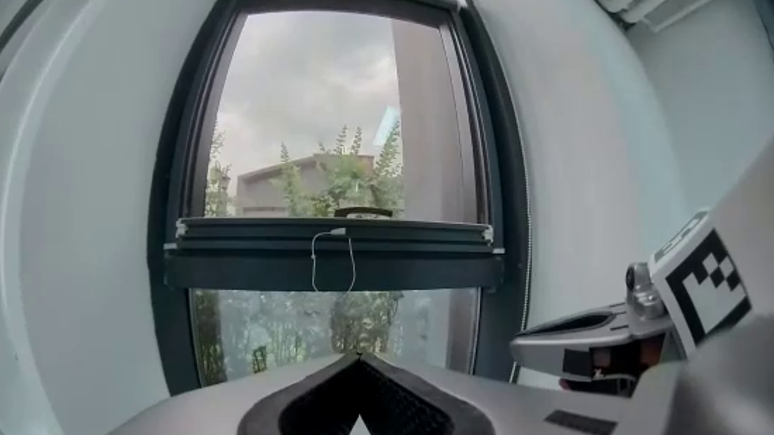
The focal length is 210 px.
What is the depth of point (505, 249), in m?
0.422
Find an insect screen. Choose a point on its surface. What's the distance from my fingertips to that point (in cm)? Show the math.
Where the fingertips would meet: pixel (373, 348), depth ≈ 11.0 cm
Insect screen: pixel (335, 259), depth ≈ 38.1 cm
Forward = object depth - fingertip depth = 38.1 - 11.0 = 27.1 cm
Right of the fingertips ≈ -4.9 cm
Down from the fingertips ≈ -3.7 cm
Straight-line distance = √(forward² + right² + down²) = √(27.1² + (-4.9)² + (-3.7)²) = 27.8 cm
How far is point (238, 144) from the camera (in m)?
0.431
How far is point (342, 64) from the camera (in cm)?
45.3
